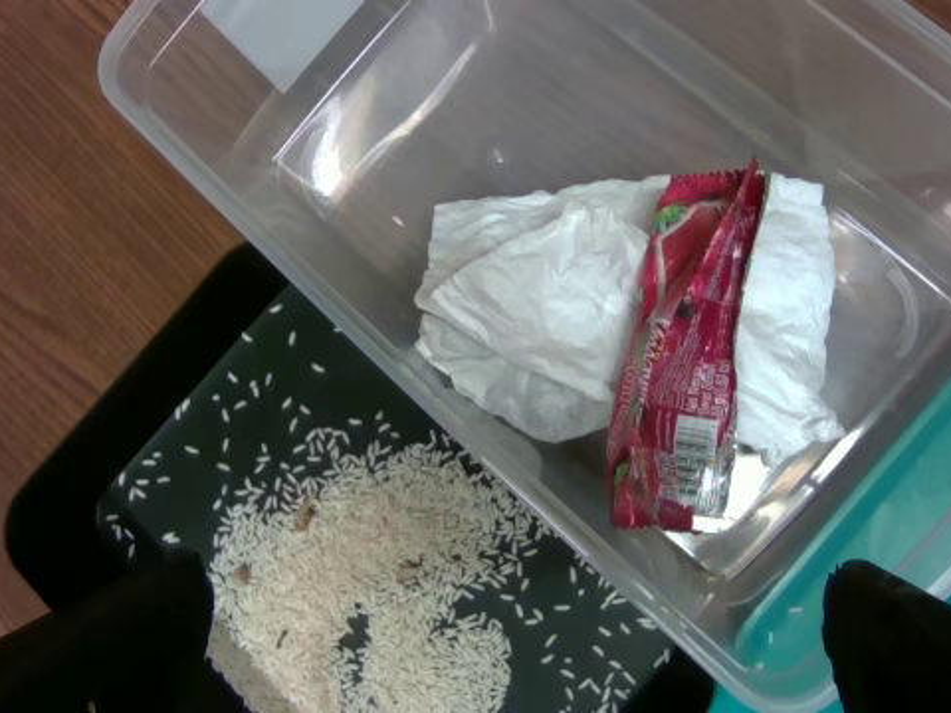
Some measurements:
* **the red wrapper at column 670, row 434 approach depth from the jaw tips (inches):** 5.2
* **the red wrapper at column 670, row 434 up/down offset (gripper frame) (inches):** down by 2.3
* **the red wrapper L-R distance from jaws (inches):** right by 2.2
